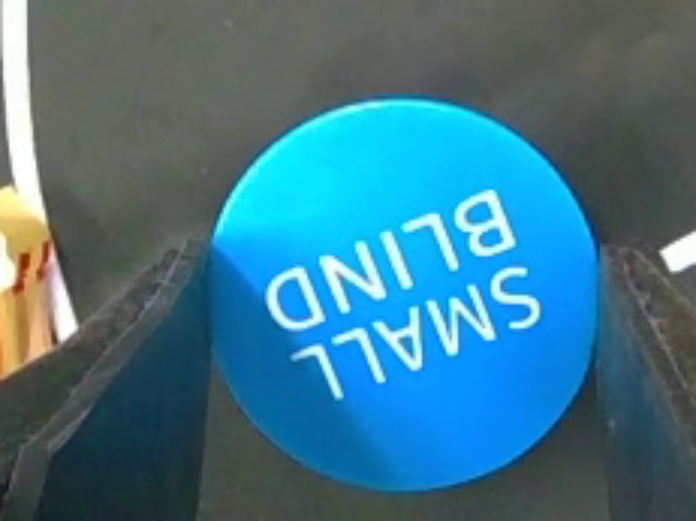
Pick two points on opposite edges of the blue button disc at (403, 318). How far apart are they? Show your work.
Physical span ~ 4.8 cm
Endpoints: (403, 100), (403, 489)
Span in the image = 489 - 100 = 389 px
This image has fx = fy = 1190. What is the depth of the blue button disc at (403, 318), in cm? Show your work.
Distance = focal length * physical span / span in the image = 1190 * 4.8 / 389 = 14.7 cm
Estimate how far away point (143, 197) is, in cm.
18.8
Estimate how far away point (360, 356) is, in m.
0.144
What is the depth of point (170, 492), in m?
0.109
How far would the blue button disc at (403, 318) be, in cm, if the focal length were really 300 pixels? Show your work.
Distance = focal length * physical span / span in the image = 300 * 4.8 / 389 = 3.7 cm
